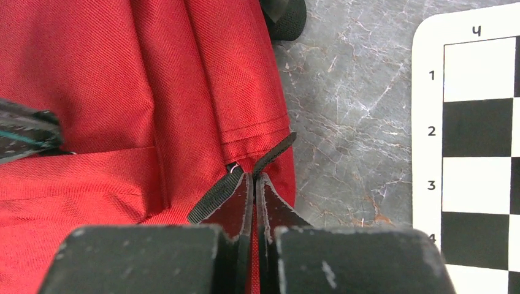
For the black-and-white chequered board at pixel [469, 129], what's the left/right correction for the gripper? 13.9 cm right
What about the black webbing strip at pixel [276, 150], within 1 cm of the jaw tips? No
I want to know how far the black-and-white chequered board at pixel [469, 129] is from the camera. Approx. 17.1 cm
